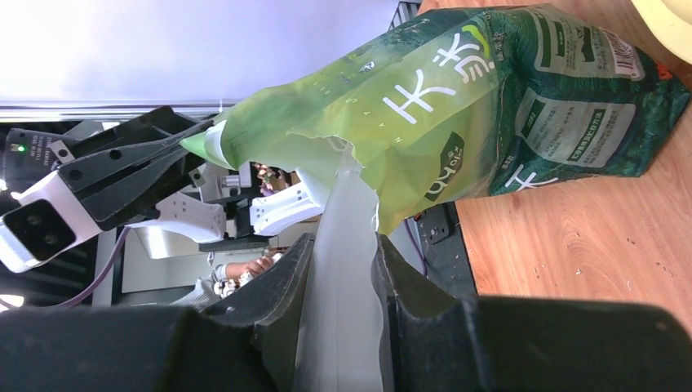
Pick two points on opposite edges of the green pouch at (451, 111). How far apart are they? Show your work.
Physical size ≈ 27.8 cm
Edge pixels: (221, 164), (659, 65)
Apparent size = sqrt((659 - 221)^2 + (164 - 65)^2) = 449 px
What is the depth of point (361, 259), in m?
0.114
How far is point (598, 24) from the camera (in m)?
0.261
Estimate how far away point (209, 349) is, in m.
0.042
